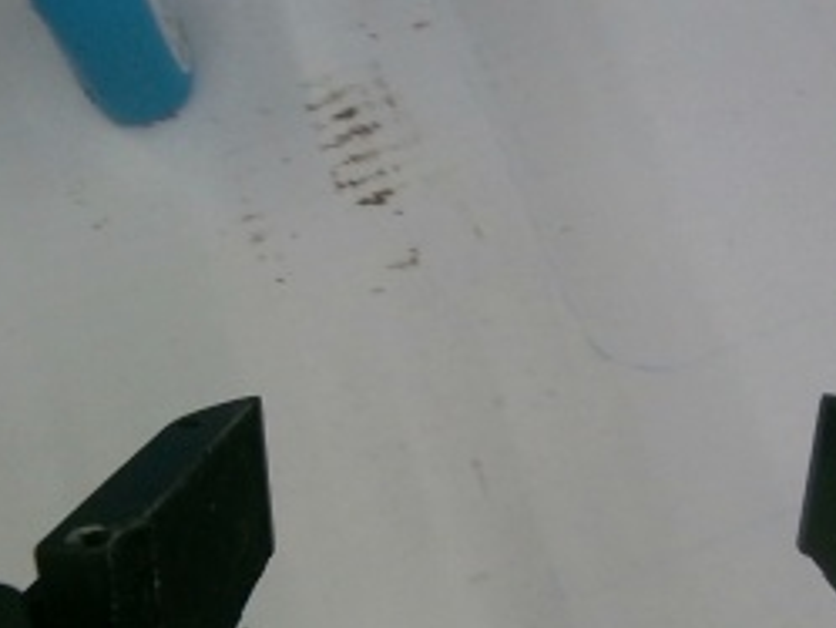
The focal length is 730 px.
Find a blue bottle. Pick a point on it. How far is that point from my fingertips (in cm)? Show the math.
Where the fingertips would meet: pixel (526, 441), depth ≈ 11.2 cm
Blue bottle: pixel (115, 31), depth ≈ 27.1 cm
Ahead = object depth - fingertip depth = 27.1 - 11.2 = 15.9 cm
Right of the fingertips ≈ -14.1 cm
Down from the fingertips ≈ -14.4 cm
Straight-line distance = √(ahead² + right² + down²) = √(15.9² + (-14.1)² + (-14.4)²) = 25.7 cm
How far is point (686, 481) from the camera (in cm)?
29.9
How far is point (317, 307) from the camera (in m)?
0.307
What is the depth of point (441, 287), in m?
0.313
